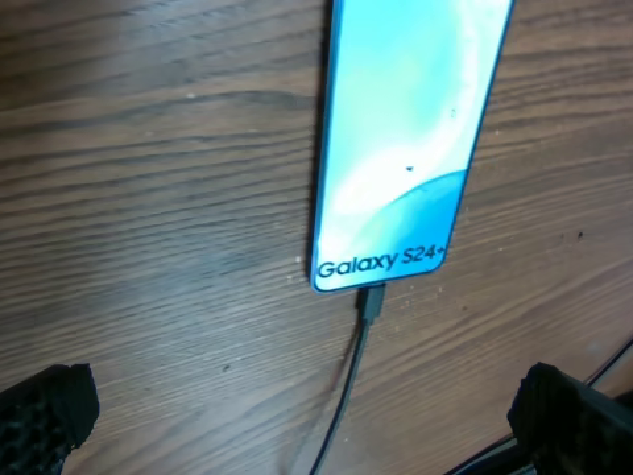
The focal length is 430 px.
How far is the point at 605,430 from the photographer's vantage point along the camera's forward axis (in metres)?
0.069

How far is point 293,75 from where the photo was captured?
0.156m

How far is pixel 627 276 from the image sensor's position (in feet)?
1.107

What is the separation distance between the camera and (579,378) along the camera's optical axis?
40.0 cm

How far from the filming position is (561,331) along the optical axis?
0.341 metres

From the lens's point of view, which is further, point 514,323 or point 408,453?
point 408,453

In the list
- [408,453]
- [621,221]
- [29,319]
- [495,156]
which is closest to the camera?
[29,319]

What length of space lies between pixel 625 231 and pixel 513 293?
0.093 metres

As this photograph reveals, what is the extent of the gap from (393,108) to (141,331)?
142mm

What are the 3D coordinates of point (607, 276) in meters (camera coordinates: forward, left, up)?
(0.325, -0.212, -0.028)

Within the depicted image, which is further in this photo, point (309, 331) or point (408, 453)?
point (408, 453)

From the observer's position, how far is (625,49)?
218 mm

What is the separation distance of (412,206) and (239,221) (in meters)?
0.079

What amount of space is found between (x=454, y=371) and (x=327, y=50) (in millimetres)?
239

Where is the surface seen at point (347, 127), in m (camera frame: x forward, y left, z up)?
(0.167, -0.012, 0.043)

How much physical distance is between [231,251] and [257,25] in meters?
0.088

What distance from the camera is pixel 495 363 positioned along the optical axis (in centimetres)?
32.4

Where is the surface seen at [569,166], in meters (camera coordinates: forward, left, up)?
(0.246, -0.140, 0.039)

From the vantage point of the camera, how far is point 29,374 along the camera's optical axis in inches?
6.73

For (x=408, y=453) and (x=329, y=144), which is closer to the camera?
(x=329, y=144)

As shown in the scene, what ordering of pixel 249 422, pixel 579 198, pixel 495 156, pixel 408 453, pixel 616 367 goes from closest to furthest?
pixel 495 156 → pixel 249 422 → pixel 579 198 → pixel 408 453 → pixel 616 367

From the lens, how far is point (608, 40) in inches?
8.30

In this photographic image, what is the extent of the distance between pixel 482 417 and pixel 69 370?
35.5 centimetres
